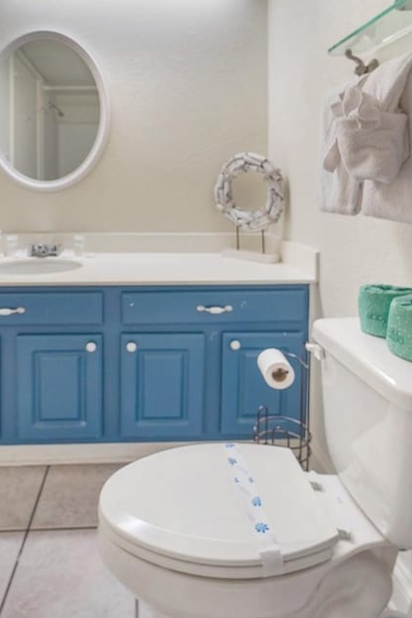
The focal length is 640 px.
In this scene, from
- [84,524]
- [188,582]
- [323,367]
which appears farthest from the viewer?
[84,524]

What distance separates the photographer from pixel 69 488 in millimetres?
2222

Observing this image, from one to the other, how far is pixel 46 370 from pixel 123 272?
0.47 meters

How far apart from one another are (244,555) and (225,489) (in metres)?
0.19

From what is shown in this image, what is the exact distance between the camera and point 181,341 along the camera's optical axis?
235 cm

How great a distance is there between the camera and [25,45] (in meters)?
2.87

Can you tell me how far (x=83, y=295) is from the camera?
231 cm

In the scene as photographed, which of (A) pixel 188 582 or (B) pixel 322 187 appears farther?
(B) pixel 322 187

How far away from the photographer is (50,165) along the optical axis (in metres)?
2.90

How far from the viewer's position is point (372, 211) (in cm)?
134

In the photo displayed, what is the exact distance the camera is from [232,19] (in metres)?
2.93

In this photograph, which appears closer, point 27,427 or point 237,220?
point 27,427

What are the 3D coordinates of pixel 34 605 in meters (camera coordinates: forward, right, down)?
(1.56, -0.43, 0.74)

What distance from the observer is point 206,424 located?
2381 millimetres

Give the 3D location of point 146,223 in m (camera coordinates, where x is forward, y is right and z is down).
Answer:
(2.97, -0.28, -0.39)

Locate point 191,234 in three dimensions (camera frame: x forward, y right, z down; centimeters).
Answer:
(298, -7, -34)

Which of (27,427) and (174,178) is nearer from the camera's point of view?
(27,427)

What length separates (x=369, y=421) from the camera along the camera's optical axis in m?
1.22

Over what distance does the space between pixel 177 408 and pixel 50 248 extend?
0.94 meters

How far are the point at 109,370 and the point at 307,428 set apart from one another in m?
0.76

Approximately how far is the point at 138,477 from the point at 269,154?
205 cm

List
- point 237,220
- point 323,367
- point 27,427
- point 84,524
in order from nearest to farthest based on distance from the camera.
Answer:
point 323,367
point 84,524
point 27,427
point 237,220

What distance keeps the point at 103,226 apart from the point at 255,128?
0.83 meters
